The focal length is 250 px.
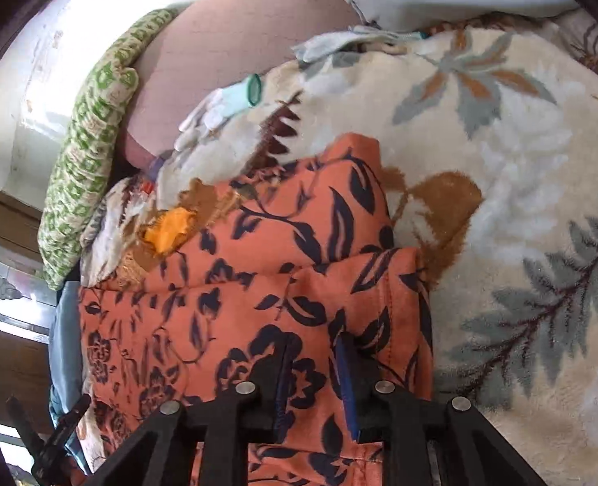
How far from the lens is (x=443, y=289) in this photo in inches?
4.54

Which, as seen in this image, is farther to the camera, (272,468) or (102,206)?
(102,206)

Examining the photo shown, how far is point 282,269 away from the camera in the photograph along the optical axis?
157 millimetres

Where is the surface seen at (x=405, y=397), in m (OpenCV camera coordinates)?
(0.034, 0.049, 0.065)

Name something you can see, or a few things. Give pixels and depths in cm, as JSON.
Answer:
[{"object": "orange floral garment", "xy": [266, 295], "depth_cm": 14.4}, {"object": "pale glove", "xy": [221, 107], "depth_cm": 32.0}, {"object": "cream leaf-print blanket", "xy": [513, 156], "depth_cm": 11.0}]

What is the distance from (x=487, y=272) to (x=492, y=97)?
13.9 centimetres

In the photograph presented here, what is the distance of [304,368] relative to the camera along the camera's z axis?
0.112 metres

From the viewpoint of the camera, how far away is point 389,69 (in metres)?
0.193

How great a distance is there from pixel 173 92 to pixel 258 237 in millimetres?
347

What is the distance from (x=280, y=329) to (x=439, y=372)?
0.290ft

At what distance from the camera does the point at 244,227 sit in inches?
7.26

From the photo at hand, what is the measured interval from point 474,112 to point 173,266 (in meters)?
0.287

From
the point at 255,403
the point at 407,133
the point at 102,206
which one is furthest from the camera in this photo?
the point at 102,206

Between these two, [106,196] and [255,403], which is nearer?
[255,403]

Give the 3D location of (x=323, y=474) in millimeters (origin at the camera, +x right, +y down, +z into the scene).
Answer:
(10, 109, 81)

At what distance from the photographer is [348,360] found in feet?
0.293

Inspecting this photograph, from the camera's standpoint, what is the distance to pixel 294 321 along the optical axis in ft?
0.417

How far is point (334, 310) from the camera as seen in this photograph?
0.117 meters
